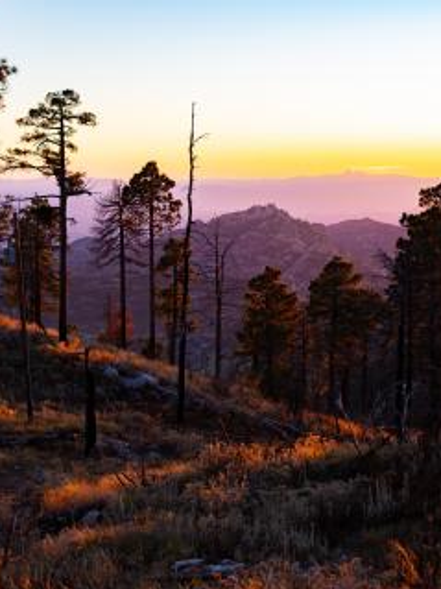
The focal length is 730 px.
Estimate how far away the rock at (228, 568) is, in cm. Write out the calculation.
Endpoints: (207, 568), (243, 568)
Physical span ≈ 29.5 cm
Span in the image = 243 - 207 = 36 px
Depth = focal length × physical span / span in the image = 730 × 29.5 / 36 = 598.2 cm
